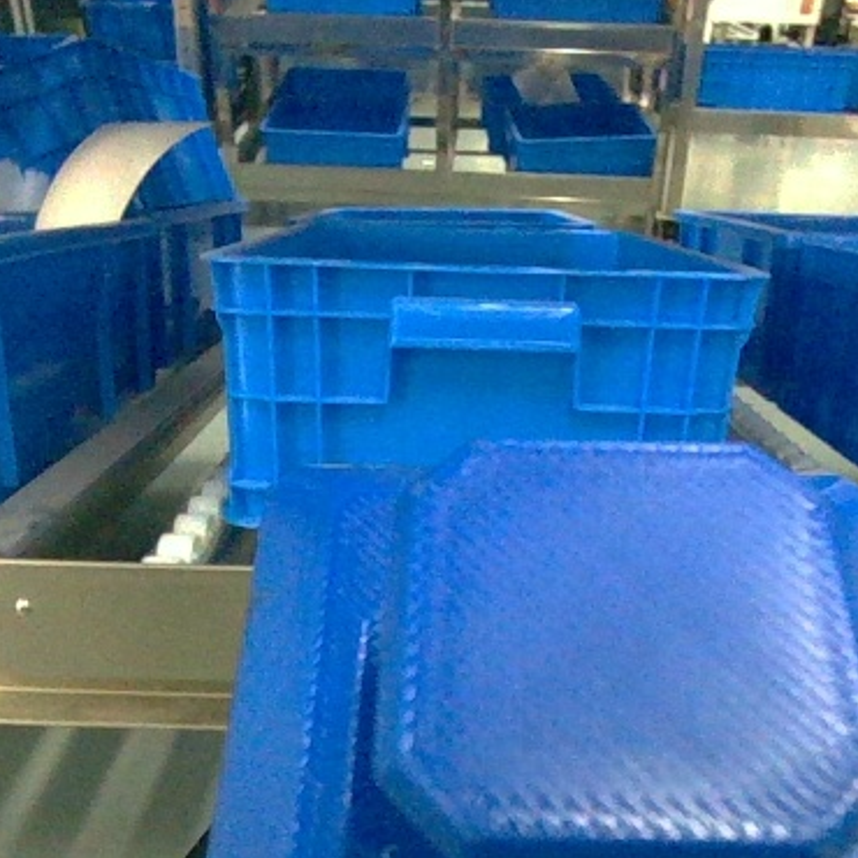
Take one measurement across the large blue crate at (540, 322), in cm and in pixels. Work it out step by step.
Actual span ≈ 30.3 cm
Edges: (229, 381), (762, 281)
Apparent span = √((762 − 229)² + (381 − 281)²) = 542 px
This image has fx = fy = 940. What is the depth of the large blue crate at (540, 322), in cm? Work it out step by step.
Distance = focal length × actual span ÷ apparent span = 940 × 30.3 ÷ 542 = 52.5 cm
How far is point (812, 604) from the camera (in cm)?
6.6
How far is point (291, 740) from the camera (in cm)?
7.1
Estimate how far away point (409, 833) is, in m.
0.066
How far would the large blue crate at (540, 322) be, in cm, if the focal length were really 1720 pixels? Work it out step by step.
Distance = focal length × actual span ÷ apparent span = 1720 × 30.3 ÷ 542 = 96.2 cm
